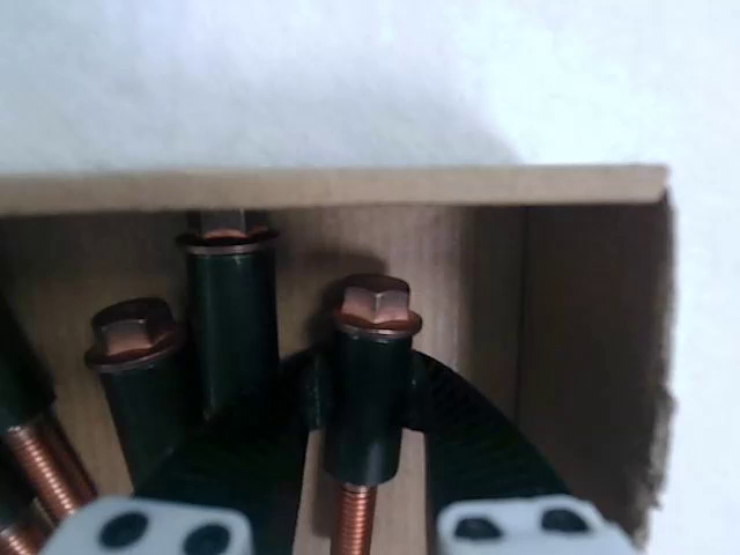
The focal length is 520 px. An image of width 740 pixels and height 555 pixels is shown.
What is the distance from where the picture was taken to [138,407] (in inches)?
4.43

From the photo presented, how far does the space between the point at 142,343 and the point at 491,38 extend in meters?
0.104

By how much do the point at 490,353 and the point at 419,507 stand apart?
0.055 m

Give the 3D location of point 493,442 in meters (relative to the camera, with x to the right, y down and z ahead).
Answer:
(0.021, 0.031, 0.098)

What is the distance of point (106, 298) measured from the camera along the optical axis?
0.440ft

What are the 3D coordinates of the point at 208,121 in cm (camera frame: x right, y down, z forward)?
(-4.0, -3.6, 12.1)

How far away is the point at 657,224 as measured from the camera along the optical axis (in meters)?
0.088

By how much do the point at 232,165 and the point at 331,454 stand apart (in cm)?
7.4

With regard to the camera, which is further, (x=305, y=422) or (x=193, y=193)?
(x=305, y=422)

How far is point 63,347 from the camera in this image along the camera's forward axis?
136mm

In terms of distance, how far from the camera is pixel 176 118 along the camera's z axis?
0.120 m

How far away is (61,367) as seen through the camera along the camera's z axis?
5.43 inches

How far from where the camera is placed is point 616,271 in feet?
0.328

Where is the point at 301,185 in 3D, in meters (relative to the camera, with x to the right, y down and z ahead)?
(-0.012, -0.014, 0.080)

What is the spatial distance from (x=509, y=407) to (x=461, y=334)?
27mm

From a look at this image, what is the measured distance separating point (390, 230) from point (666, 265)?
0.069 m

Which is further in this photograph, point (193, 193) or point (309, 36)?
point (309, 36)

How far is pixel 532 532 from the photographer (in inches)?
2.93

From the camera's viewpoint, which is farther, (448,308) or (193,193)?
(448,308)

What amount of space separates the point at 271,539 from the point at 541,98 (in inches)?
4.35

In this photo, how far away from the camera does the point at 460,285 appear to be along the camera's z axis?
144 millimetres
